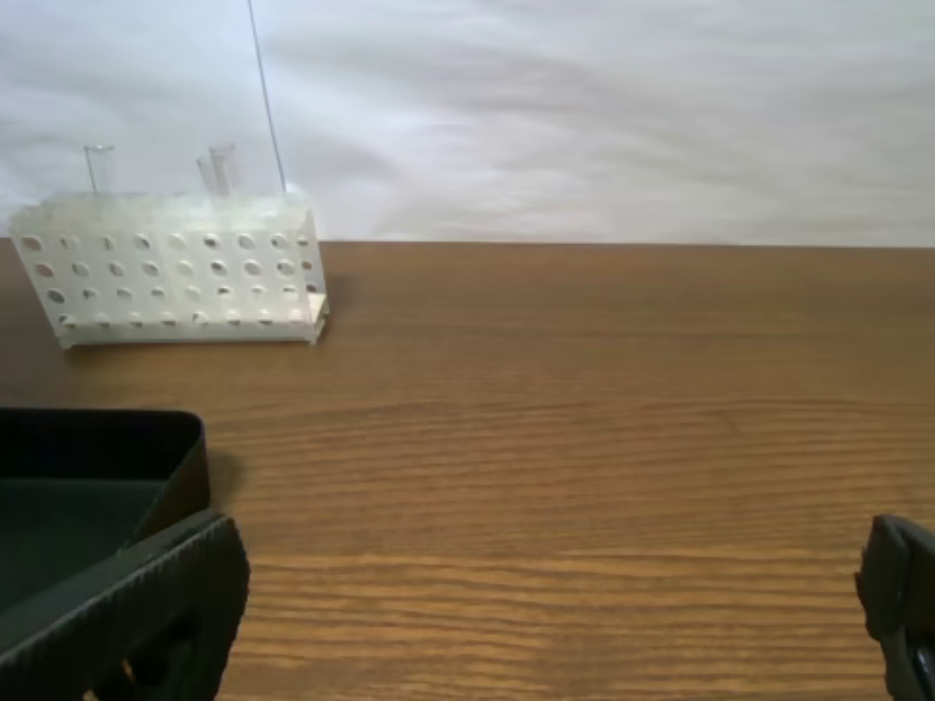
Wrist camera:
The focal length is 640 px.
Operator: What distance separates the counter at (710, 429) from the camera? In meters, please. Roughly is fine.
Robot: Looks like 0.39 m.
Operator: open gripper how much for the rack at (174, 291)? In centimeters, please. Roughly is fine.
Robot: It's about 10 cm across.
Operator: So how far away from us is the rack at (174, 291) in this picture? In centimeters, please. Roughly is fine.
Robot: About 42 cm from the camera.
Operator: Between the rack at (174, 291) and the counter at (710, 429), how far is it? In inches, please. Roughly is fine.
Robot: That's roughly 14 in.
